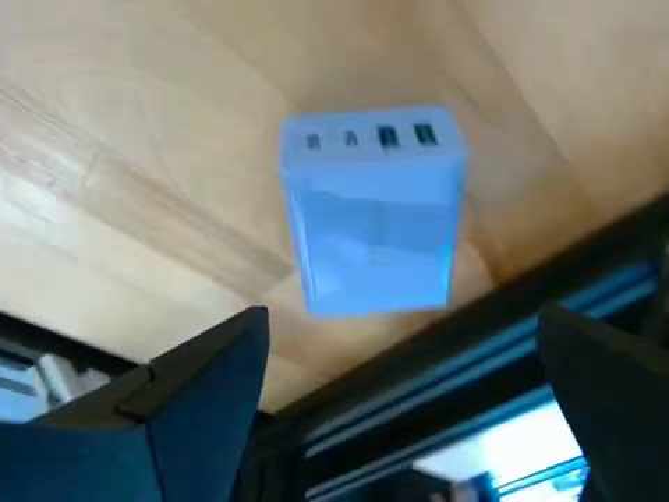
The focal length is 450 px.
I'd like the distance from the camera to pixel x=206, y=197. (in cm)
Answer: About 14.3 cm.
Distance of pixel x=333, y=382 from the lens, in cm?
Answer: About 22.0 cm.
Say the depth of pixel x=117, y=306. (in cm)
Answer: About 17.7 cm.
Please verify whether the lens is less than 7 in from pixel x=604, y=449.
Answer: Yes.
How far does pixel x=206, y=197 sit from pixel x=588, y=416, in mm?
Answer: About 117 mm.
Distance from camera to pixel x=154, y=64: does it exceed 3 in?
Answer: Yes.
